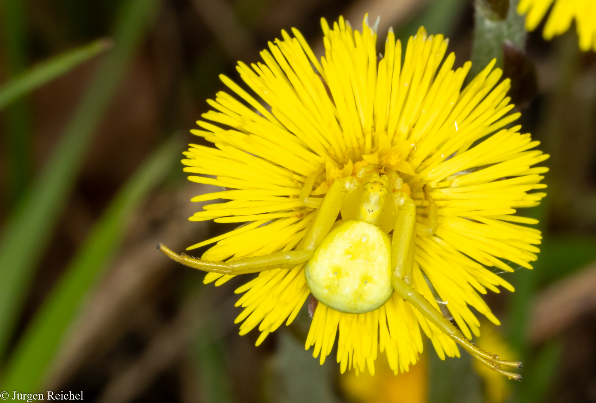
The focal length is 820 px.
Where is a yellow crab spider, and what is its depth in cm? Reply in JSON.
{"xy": [357, 251], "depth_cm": 4.9}
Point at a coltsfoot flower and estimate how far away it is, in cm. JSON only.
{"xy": [366, 193], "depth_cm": 5.0}
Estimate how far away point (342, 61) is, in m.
0.049
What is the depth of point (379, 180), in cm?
5.0
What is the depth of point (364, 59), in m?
0.049
